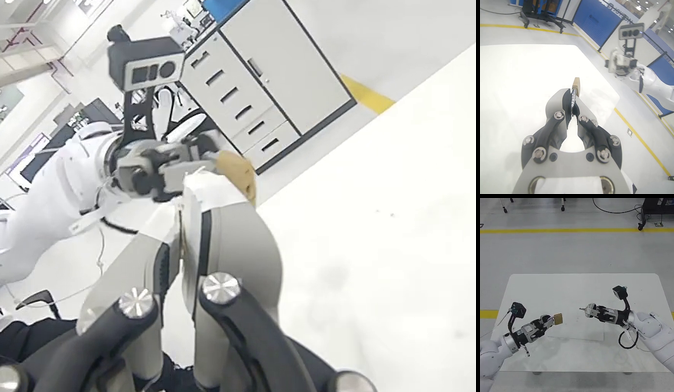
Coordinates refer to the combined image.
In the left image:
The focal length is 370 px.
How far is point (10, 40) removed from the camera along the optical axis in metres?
5.54

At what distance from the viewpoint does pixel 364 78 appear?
8.860 feet

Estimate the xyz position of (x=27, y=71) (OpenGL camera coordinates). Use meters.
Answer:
(-3.395, 2.104, -5.488)

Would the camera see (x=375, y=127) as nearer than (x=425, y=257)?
No

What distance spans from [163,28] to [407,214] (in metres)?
6.31

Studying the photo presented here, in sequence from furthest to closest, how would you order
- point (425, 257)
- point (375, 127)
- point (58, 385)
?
point (375, 127)
point (425, 257)
point (58, 385)

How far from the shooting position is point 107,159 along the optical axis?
1.191 feet

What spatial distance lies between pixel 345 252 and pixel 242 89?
2023 millimetres

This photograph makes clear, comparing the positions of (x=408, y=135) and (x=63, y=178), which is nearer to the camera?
(x=63, y=178)

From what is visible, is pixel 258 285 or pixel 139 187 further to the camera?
pixel 139 187

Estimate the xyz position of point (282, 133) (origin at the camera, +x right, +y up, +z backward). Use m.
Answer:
(0.306, 0.422, -2.534)

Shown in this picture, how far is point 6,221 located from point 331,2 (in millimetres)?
5117

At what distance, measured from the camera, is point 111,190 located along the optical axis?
1.319 ft

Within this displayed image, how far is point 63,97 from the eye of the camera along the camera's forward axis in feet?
17.90

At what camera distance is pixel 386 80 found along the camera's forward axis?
96.48 inches

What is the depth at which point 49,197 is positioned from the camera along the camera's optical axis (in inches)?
16.93

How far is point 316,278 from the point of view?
474mm

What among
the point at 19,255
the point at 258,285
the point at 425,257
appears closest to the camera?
the point at 258,285

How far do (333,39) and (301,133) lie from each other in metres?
1.65

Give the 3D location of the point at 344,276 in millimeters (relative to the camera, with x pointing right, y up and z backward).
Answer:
(123, -91, -448)

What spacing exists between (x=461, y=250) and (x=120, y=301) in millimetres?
377

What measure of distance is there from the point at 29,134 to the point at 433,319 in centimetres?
598.4

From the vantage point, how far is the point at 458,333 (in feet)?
1.05
